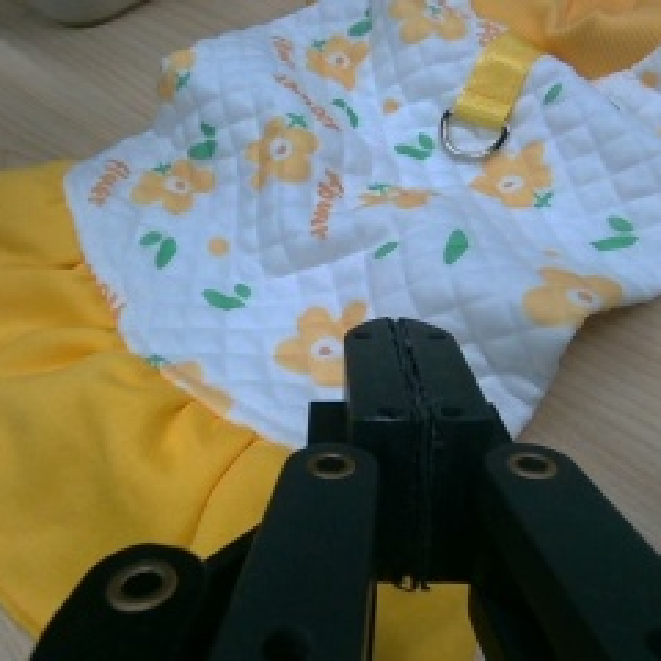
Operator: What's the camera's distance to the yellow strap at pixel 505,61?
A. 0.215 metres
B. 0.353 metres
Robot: A
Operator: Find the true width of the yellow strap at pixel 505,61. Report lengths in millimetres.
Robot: 18 millimetres
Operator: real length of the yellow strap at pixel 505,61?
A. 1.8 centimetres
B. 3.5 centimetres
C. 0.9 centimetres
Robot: B
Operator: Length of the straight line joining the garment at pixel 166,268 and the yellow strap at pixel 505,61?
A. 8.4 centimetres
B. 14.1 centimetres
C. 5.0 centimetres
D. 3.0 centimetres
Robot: B
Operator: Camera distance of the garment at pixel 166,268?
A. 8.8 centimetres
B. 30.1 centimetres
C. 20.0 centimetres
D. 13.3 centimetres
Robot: C
